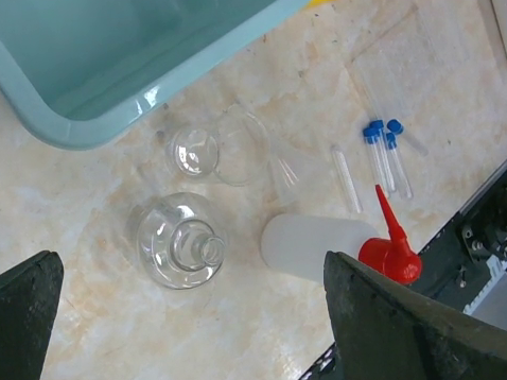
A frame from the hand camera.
> Suppose the test tube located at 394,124 gets flicked horizontally so it leaves the picture as soon as possible. Does it go left or right?
Right
> Moving sideways, through which edge could the teal bin located at 98,29 leave the frame only after the longer trip: left or right?
Right
> Nudging the test tube so it sits further from the image's vertical centre line means moving it which way, right or left?
Right
> Which half of the photo would a careless crop have to discard to lose the part of the teal bin located at 98,29, right or left?
Left
